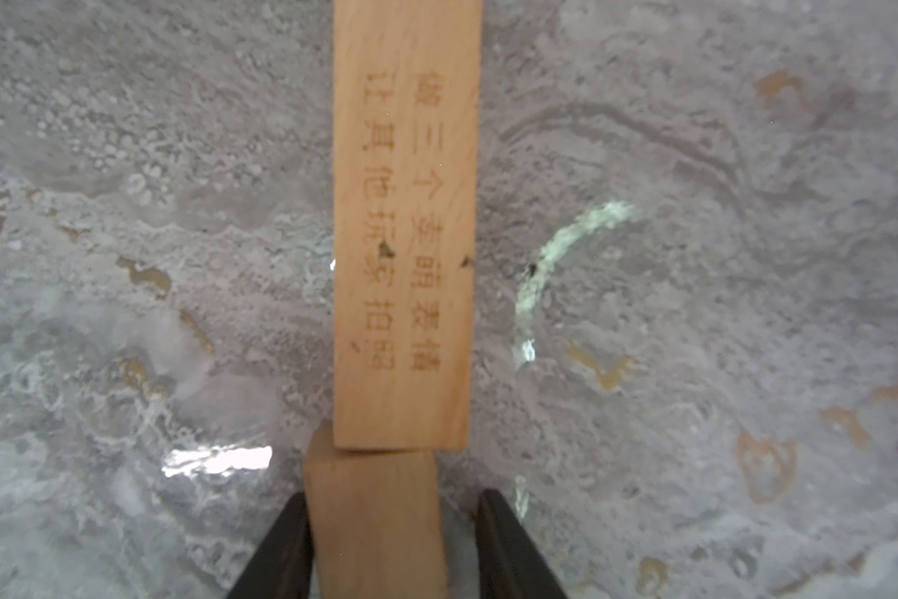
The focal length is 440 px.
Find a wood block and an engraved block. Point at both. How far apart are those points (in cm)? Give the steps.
Wood block: at (374, 561), depth ≈ 8.1 cm
Engraved block: at (404, 222), depth ≈ 7.6 cm
Offset in the image plane ≈ 5.8 cm
Depth offset = 8.1 − 7.6 = 0.5 cm
Total distance = √(offset in the image plane² + depth offset²) = √(5.8² + 0.5²) = 5.8 cm
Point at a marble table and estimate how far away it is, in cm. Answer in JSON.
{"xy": [34, 222], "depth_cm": 9.1}
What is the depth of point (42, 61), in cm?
8.7
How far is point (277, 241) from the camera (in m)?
0.09
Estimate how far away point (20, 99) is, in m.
0.09
